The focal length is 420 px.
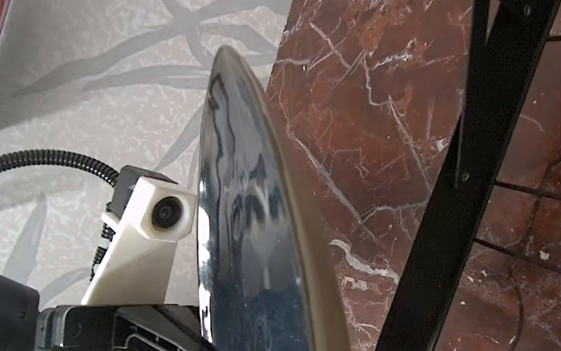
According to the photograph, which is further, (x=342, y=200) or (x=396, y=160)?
(x=342, y=200)

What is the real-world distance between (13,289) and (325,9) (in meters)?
0.457

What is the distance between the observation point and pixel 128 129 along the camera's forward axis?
0.677m

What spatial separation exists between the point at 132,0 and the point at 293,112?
28.5cm

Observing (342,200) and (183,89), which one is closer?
(342,200)

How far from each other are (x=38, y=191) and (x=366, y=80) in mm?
487

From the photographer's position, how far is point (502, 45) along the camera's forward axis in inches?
9.46

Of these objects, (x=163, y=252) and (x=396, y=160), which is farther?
(x=396, y=160)

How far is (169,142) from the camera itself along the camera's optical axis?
0.706m

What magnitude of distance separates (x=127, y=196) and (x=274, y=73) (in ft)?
1.429

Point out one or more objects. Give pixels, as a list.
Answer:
- plate [257, 251]

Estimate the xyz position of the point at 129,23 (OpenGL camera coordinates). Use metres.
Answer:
(-0.213, 0.199, -0.659)

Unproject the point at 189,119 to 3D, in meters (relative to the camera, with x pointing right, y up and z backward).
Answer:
(-0.143, 0.081, -0.715)

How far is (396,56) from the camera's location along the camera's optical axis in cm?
42.4

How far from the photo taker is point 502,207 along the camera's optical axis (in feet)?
0.917

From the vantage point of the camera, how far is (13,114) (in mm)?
614

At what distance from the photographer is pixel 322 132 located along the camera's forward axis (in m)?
0.504

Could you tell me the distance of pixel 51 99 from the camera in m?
0.630
